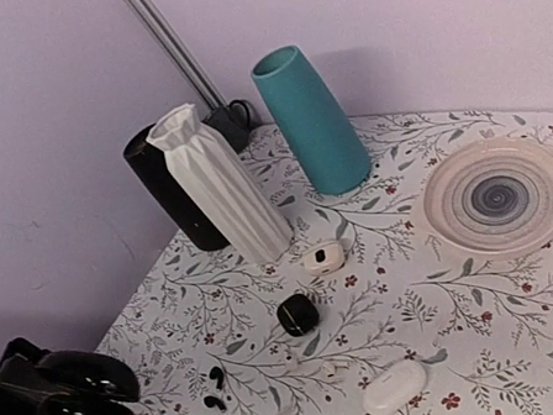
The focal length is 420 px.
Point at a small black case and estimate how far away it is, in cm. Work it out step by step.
Pixel: (298, 314)
Endpoints: (287, 297), (308, 331)
Size in the image = sqrt((308 - 287)^2 + (331 - 297)^2) = 40 px
Actual size: about 4.8 cm
Distance = focal length * actual size / size in the image = 420 * 4.8 / 40 = 50.4 cm
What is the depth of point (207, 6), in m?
0.675
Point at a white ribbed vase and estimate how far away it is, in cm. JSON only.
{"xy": [221, 182], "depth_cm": 50.2}
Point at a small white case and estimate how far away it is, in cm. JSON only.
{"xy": [324, 257], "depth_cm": 52.2}
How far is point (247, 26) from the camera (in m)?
0.671
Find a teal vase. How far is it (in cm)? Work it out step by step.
Pixel: (311, 120)
Endpoints: (284, 137), (338, 105)
Size in the image = sqrt((338 - 284)^2 + (137 - 105)^2) = 63 px
Actual size: about 8.5 cm
Distance = focal length * actual size / size in the image = 420 * 8.5 / 63 = 56.7 cm
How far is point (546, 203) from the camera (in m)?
0.393
